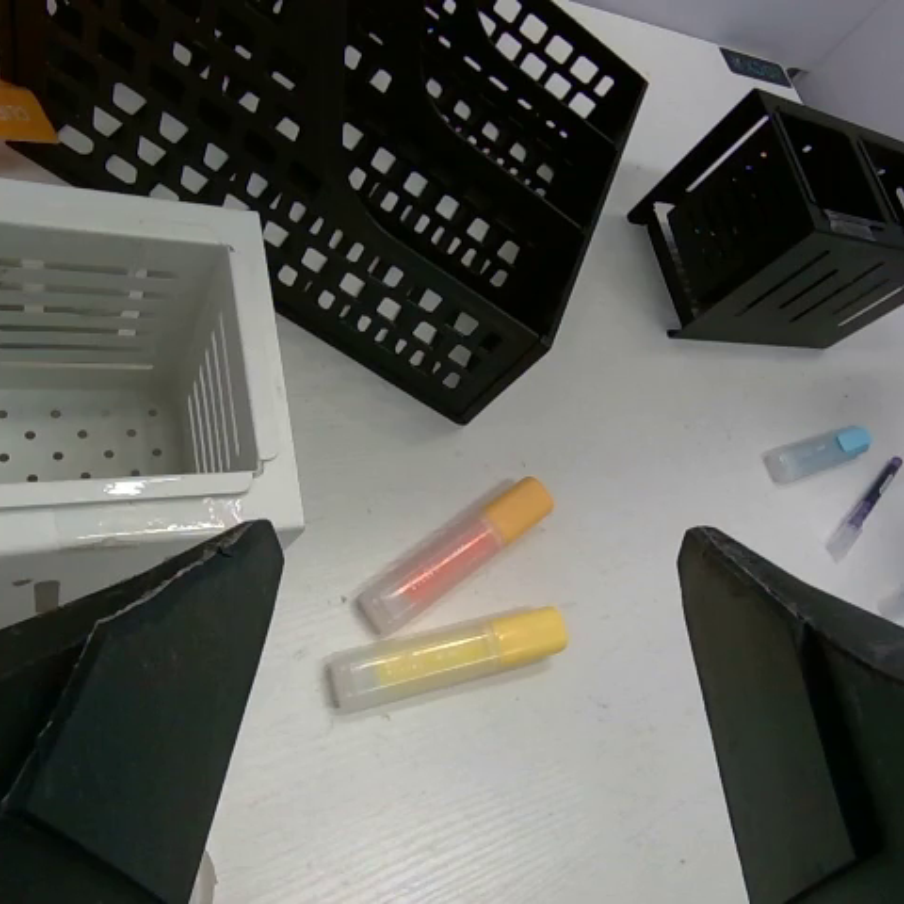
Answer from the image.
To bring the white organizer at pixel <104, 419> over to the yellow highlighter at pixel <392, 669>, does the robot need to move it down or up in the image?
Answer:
Down.
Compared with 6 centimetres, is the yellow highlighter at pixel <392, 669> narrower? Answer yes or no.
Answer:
Yes.
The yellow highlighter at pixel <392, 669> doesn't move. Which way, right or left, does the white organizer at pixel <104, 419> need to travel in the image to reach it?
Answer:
Right.
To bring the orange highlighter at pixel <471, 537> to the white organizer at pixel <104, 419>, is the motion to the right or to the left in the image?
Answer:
Left.
